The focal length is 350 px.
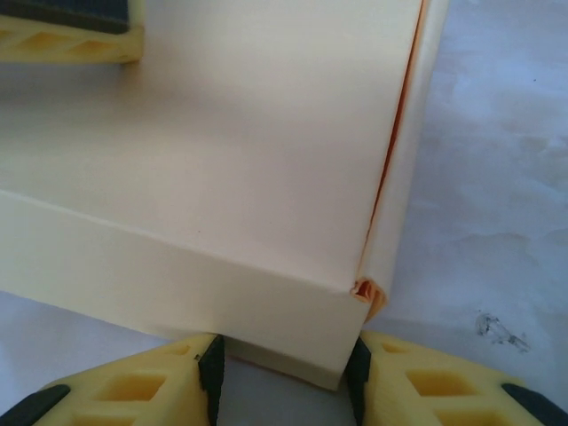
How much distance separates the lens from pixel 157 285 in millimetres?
83

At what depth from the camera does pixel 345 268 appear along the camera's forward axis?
2.83 inches

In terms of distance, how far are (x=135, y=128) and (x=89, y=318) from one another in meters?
0.060

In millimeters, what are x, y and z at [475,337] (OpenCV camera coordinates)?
(52, 33, 94)

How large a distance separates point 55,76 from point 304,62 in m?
0.067

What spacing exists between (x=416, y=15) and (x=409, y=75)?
0.025m

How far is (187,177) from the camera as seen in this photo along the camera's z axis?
8.0 centimetres

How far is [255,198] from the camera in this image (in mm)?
78

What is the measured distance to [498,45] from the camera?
0.142m

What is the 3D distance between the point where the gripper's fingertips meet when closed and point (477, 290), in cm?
5.7

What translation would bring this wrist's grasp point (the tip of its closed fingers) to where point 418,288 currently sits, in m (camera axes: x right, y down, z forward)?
(0.038, -0.014, 0.008)

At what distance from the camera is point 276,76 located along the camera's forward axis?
94mm

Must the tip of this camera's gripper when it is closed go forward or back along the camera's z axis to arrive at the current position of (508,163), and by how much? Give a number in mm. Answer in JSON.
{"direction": "forward", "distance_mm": 24}

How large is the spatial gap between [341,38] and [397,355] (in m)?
0.086

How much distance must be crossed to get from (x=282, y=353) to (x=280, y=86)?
0.226ft

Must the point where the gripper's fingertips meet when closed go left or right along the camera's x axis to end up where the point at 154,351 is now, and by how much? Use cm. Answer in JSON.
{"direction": "left", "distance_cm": 3.0}

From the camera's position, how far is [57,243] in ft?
0.270

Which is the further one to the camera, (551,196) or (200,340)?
(551,196)

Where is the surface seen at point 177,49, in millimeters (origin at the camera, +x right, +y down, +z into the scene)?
(-30, -47, 96)

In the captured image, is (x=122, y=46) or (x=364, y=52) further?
(x=364, y=52)

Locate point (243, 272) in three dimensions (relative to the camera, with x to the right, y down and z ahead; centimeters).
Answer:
(-0.8, 1.2, 7.3)

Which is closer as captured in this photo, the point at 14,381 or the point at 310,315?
the point at 310,315

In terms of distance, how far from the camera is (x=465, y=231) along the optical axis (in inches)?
4.25

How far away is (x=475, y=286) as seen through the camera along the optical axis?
0.100m

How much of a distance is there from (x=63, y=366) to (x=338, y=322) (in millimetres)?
81
